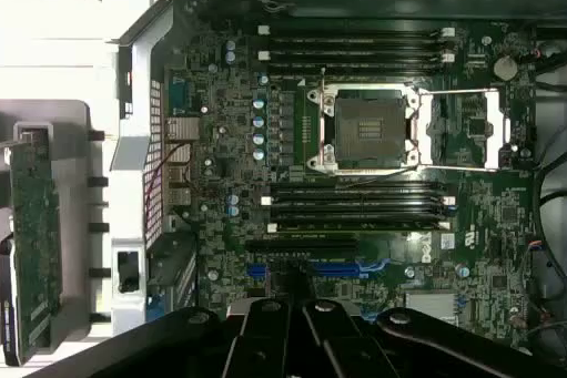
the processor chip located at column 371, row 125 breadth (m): 0.058
